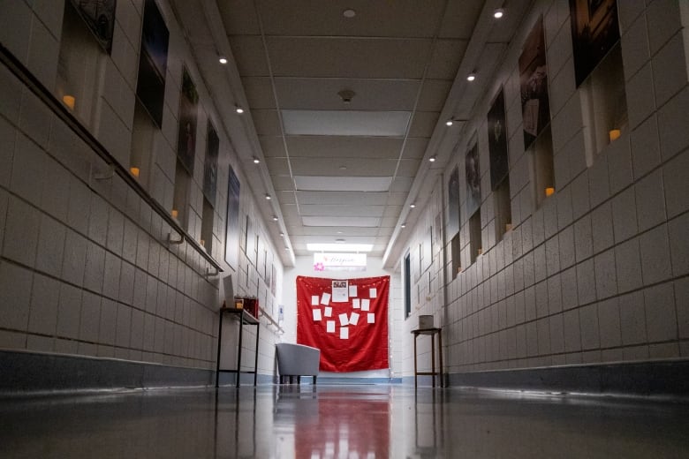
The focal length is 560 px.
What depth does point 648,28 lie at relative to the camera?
3.05m

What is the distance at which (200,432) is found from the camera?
3.58 feet

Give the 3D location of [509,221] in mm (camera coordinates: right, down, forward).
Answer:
(1695, -77, 5805)

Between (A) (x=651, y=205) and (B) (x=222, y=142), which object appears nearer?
(A) (x=651, y=205)

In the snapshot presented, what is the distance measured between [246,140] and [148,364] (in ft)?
13.6

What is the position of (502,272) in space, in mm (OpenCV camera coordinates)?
(1602, 435, 5734)

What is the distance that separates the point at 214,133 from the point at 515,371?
14.2ft

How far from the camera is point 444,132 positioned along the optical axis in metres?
7.49

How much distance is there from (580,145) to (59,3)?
3.35 m

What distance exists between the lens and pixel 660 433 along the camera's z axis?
1151mm

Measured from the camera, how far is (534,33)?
16.0ft

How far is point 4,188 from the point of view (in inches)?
95.0

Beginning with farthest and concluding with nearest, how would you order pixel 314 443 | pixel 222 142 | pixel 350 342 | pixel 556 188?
pixel 350 342 > pixel 222 142 > pixel 556 188 > pixel 314 443

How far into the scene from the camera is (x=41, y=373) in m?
2.65

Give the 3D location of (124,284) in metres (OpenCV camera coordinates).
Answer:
(-1.52, 0.38, 3.90)

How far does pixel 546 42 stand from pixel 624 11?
1363 mm

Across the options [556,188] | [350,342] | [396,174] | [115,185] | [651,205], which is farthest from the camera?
[350,342]

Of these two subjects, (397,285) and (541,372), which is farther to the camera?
(397,285)

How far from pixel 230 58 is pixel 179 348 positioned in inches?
116

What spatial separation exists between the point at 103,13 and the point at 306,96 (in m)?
3.36

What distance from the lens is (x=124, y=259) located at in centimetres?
386

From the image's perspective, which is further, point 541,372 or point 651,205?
point 541,372

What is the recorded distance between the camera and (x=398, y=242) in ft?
43.7
